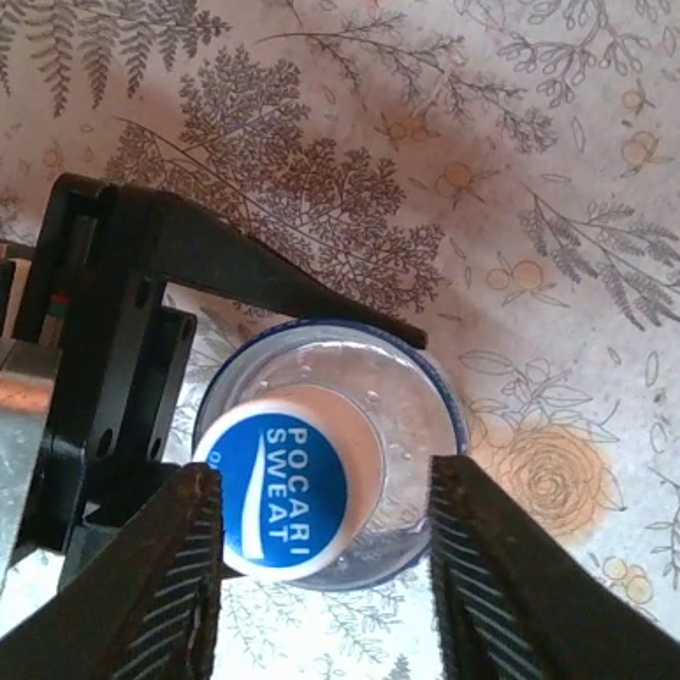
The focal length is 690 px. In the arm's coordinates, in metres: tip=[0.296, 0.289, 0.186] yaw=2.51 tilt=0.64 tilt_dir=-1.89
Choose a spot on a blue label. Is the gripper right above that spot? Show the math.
Blue label: pixel (280, 468)
Spot straight below the gripper: (341, 480)
Offset right in the image ≈ -0.010 m
Offset up in the image ≈ 0.002 m
Image right, in the arm's axes = (cos(yaw), sin(yaw)) = (cos(2.51), sin(2.51)) = (-0.807, 0.590)
Image up, in the arm's axes = (-sin(yaw), cos(yaw)) = (-0.590, -0.807)
Move = offset right × image right + offset up × image up = -0.010 × (-0.807, 0.590) + 0.002 × (-0.590, -0.807) = (0.007, -0.008) m
New position = tip + move = (0.296, 0.289) + (0.007, -0.008) = (0.303, 0.281) m
Length of the move = √(0.007² + (-0.008)²) = 0.011 m
Lined up (within 0.02 m)? 0.011 < 0.02, so yes
